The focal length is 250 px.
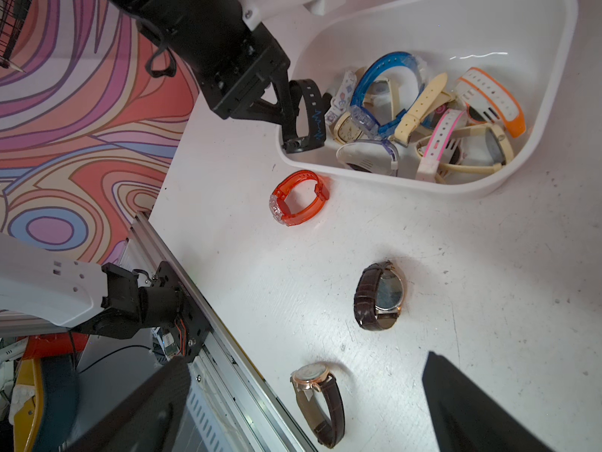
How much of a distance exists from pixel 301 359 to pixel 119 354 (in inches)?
18.59

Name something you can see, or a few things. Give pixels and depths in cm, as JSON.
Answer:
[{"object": "white storage box", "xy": [557, 78], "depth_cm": 15.8}]

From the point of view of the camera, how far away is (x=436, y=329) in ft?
0.75

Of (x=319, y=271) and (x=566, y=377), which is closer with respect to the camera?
(x=566, y=377)

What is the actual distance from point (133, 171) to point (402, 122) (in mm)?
612

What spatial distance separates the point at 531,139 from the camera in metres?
0.16

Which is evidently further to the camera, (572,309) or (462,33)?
(462,33)

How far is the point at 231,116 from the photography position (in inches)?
8.81

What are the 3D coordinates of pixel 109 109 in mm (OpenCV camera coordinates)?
(-397, -225, 541)

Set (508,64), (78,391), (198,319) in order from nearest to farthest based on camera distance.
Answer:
(508,64), (198,319), (78,391)

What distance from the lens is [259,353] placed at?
34.3cm

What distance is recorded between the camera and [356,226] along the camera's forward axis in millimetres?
295

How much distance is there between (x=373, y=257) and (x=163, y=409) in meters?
0.23

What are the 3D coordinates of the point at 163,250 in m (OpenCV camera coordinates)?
(-0.284, 0.048, 0.539)

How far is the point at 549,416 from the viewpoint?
177 mm

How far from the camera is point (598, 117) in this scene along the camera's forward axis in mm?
191

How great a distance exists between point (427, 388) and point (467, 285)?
164 mm

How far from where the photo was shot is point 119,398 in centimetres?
52.0
